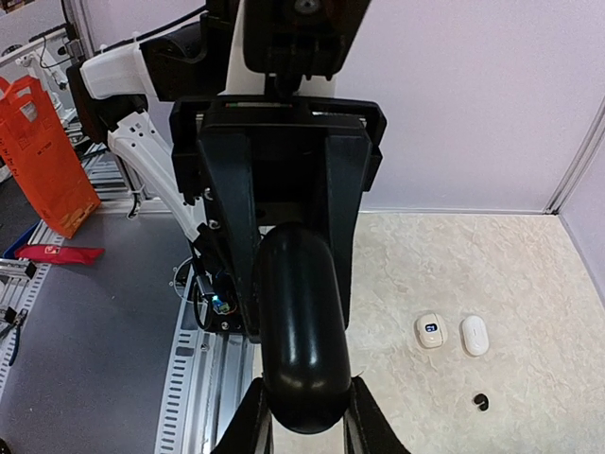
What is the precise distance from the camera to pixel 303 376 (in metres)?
0.071

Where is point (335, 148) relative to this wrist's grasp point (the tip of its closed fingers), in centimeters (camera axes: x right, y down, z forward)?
(1.1, -8.3, 3.1)

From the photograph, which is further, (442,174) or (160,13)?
(442,174)

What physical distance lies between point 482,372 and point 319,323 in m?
0.468

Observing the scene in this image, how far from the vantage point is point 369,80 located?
0.486 metres

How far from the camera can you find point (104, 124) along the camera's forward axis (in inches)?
14.04

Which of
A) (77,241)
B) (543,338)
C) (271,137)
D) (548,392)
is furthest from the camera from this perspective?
(77,241)

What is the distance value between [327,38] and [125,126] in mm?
384

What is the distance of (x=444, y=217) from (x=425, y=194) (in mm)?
68

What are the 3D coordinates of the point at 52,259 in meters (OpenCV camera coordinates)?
(-0.521, 0.070, 0.526)

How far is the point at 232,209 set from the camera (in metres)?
0.110

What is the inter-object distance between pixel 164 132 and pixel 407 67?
0.437 metres

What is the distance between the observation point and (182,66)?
200 millimetres

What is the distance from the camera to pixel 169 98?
233 mm

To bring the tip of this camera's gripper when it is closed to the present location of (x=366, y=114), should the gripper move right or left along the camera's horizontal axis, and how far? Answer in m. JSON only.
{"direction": "right", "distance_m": 0.029}

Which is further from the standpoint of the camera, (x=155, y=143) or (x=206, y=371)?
(x=206, y=371)

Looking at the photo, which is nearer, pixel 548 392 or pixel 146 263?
pixel 548 392

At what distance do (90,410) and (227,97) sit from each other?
19.54 inches

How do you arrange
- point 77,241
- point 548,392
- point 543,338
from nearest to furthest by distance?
1. point 548,392
2. point 543,338
3. point 77,241

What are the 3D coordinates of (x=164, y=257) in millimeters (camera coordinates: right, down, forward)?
(-256, 59, 557)

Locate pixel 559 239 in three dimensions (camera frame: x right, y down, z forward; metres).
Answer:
(0.585, 0.032, 0.578)

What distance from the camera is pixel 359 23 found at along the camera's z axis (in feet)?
0.273

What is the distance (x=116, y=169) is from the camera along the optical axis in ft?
2.431

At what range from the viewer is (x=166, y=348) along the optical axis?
0.440 m

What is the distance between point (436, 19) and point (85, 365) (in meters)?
0.780

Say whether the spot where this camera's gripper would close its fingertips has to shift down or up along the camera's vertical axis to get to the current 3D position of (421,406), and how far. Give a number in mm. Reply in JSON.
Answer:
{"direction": "down", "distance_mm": 200}

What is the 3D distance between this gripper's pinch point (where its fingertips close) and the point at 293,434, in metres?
0.348
